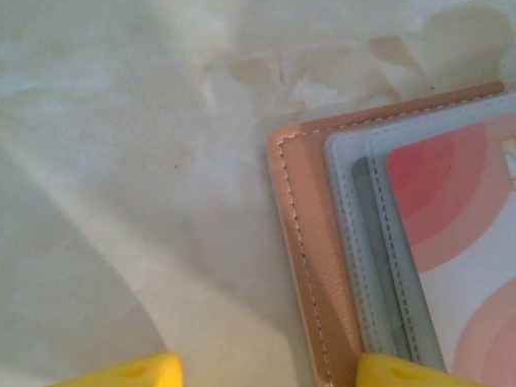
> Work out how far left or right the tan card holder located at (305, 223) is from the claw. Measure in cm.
right by 0.9 cm
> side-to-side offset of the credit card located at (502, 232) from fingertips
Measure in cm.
right by 5.3 cm
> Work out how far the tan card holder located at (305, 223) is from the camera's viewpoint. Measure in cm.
9.8 cm
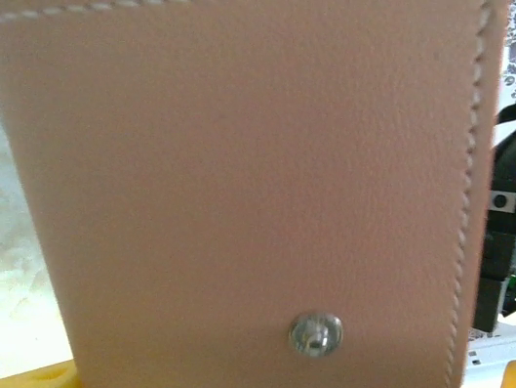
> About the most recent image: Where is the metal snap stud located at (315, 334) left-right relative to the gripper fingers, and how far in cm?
right by 0.1 cm
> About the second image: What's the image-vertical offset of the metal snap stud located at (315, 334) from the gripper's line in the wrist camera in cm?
up by 2.4 cm
